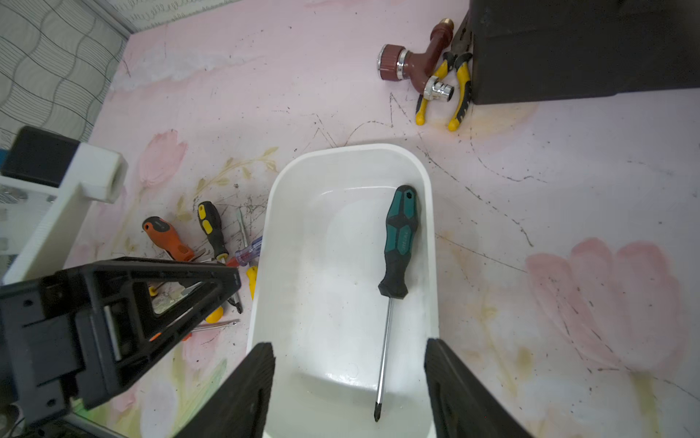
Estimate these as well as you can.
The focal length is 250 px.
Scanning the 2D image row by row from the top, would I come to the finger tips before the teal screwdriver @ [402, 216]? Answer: no
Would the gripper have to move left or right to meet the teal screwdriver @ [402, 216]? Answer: right
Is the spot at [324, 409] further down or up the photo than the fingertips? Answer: down
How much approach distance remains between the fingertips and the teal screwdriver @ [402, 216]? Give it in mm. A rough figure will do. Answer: roughly 156 millimetres
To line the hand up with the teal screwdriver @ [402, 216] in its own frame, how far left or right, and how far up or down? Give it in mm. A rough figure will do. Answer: right by 54 millimetres; down by 24 millimetres
